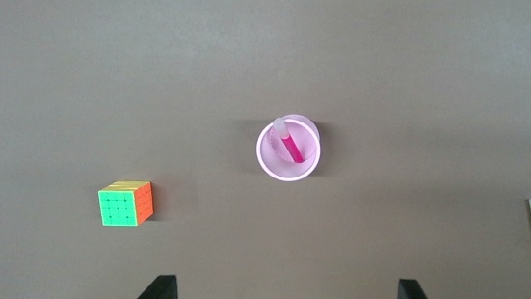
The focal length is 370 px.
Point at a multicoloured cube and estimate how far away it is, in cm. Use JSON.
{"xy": [125, 200], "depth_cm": 59.5}
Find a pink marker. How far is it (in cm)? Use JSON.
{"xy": [279, 124], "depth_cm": 50.8}
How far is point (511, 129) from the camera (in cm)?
59.8
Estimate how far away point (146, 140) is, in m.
0.632
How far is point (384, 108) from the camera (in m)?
0.600
